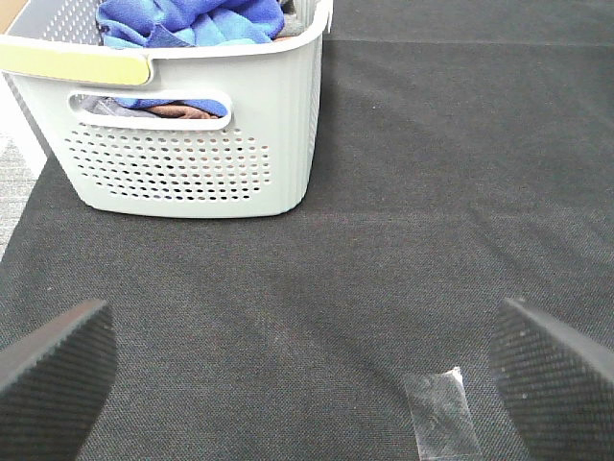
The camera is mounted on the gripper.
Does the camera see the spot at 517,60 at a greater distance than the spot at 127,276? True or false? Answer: True.
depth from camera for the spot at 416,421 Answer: 34.1 centimetres.
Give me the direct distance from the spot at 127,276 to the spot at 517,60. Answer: 56.6 centimetres.
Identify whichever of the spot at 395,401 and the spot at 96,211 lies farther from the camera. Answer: The spot at 96,211.
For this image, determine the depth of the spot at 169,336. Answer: 38.4 centimetres.
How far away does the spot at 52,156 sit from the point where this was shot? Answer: 52.3 centimetres.
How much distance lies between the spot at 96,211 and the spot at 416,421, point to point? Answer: 34.7 centimetres.
